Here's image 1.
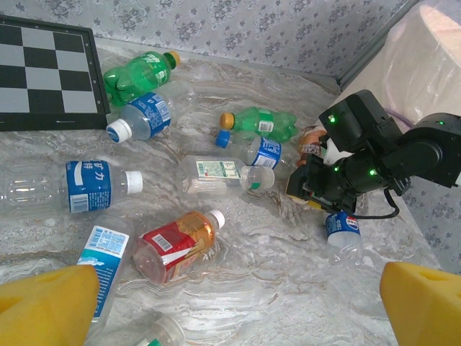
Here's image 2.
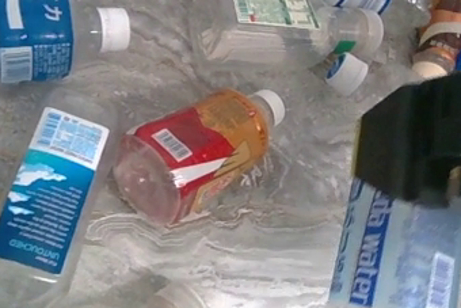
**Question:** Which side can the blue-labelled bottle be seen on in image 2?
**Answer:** left

